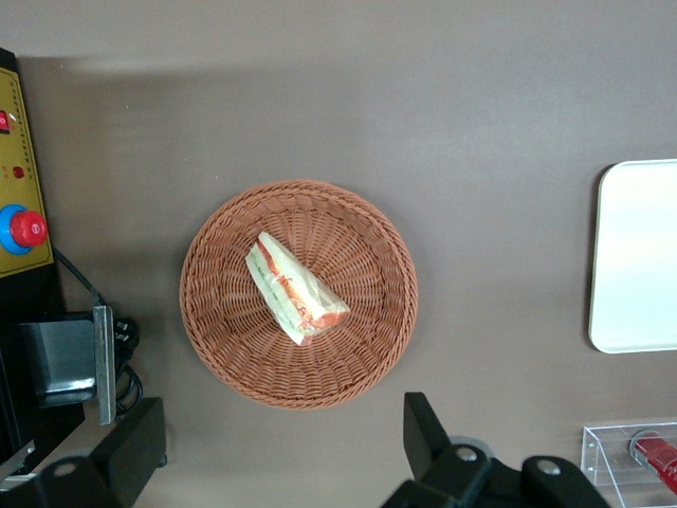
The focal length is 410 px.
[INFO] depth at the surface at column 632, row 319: 0.574 meters
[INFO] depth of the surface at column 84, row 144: 0.519 meters
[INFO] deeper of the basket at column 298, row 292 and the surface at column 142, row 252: The surface at column 142, row 252
